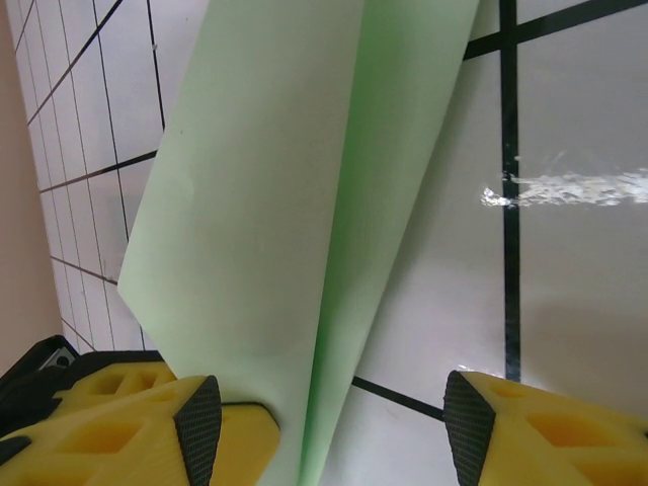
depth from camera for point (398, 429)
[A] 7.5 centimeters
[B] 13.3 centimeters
B
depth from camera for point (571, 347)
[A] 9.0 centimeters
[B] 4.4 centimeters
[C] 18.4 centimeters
A
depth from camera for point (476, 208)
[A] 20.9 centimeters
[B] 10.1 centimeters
B
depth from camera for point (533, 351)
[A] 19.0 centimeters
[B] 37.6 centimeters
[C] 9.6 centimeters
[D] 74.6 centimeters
C
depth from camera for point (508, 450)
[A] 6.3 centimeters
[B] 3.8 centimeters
A
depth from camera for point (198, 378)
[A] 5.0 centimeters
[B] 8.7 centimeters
B
